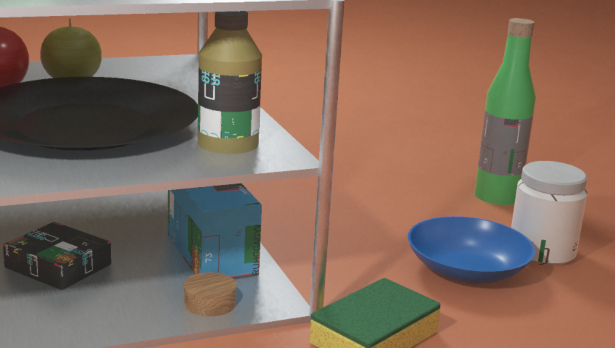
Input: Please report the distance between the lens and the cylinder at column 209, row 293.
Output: The estimated depth of the cylinder at column 209, row 293 from the camera is 89.5 centimetres.
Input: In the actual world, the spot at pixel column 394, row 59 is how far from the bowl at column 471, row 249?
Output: Between the spot at pixel column 394, row 59 and the bowl at column 471, row 249, the distance is 86.6 centimetres.
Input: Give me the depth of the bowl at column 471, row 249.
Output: The bowl at column 471, row 249 appears at a camera distance of 107.0 centimetres.
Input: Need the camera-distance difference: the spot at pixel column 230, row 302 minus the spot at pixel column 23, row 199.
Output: The depth of the spot at pixel column 230, row 302 exceeds that of the spot at pixel column 23, row 199 by 14.2 centimetres.
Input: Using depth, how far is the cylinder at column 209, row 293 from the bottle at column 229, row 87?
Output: Measured in 3D, the distance from the cylinder at column 209, row 293 to the bottle at column 229, row 87 is 19.7 centimetres.
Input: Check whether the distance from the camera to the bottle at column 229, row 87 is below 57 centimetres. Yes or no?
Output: No.
